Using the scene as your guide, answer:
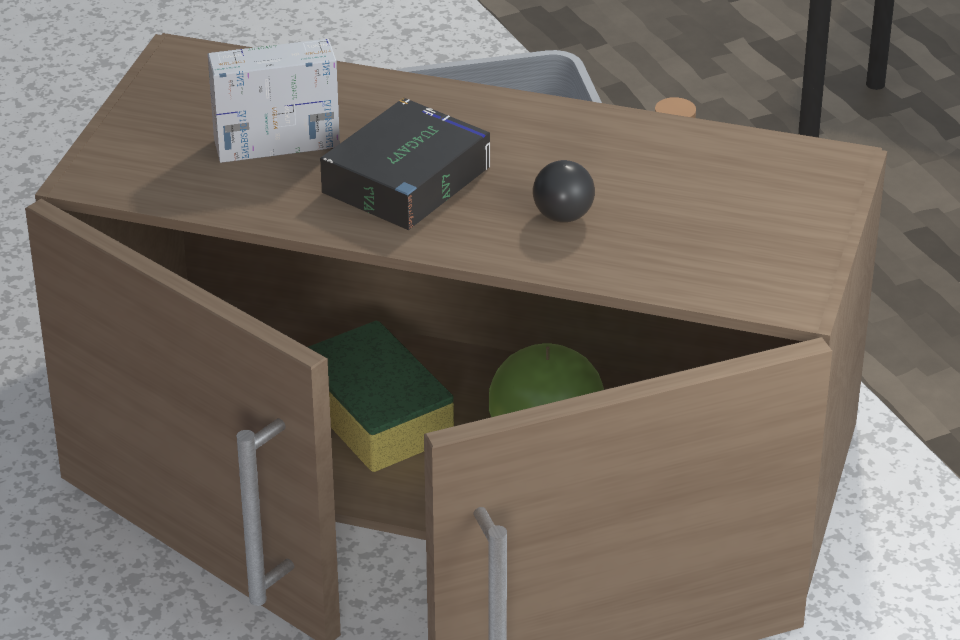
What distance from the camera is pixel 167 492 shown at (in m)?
1.730

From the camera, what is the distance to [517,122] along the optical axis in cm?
175.4

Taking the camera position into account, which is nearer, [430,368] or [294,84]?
[294,84]

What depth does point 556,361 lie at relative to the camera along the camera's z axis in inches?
70.61

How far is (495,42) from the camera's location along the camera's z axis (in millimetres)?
2279

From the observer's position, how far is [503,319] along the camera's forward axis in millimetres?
1907

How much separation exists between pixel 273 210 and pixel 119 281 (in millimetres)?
110

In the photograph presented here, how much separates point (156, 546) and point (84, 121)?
535mm

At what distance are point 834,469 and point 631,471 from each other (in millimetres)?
253

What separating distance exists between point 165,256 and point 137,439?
0.233 meters

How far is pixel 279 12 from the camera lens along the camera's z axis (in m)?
2.320

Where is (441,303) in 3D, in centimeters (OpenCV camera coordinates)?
(-2.8, -1.2, 191.5)

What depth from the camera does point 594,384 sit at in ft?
5.897

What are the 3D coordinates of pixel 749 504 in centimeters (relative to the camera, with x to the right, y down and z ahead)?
(16.7, 11.5, 161.3)

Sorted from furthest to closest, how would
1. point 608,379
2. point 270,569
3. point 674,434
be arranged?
point 608,379
point 270,569
point 674,434

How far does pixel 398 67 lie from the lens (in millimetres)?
2247

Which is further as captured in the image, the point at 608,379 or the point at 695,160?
the point at 608,379
